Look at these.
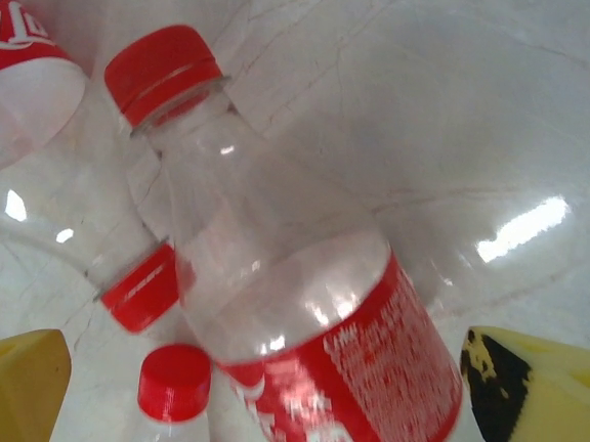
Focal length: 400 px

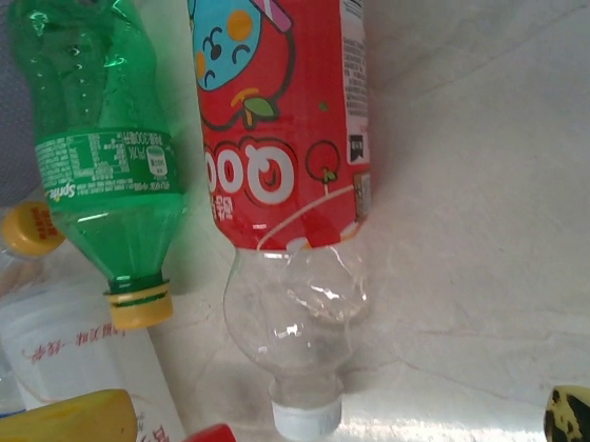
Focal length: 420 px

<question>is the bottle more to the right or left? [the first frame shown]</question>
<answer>left</answer>
